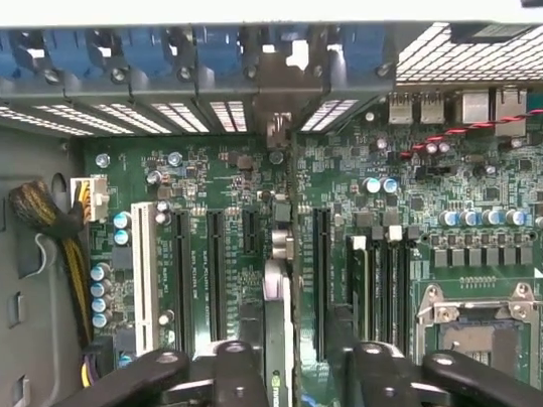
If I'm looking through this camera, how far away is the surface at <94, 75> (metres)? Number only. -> 0.117
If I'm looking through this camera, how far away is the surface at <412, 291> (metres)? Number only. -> 0.238
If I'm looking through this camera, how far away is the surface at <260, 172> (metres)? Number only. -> 0.232
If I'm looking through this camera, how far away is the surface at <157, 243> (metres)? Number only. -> 0.231
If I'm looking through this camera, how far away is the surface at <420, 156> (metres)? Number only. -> 0.233
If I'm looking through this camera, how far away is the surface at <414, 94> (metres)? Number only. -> 0.217
